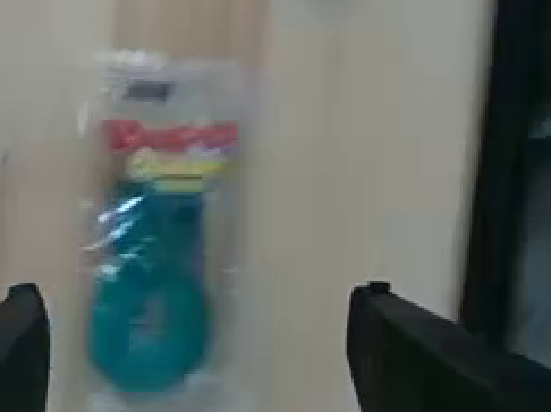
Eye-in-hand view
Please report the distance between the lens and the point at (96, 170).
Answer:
Looks like 0.138 m.
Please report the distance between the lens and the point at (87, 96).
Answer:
Looks like 0.136 m.
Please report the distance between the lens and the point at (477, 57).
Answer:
Looks like 0.190 m.
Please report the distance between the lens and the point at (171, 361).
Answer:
Looks like 0.145 m.
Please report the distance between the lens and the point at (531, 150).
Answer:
Looks like 0.199 m.
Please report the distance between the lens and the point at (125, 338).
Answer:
Looks like 0.141 m.
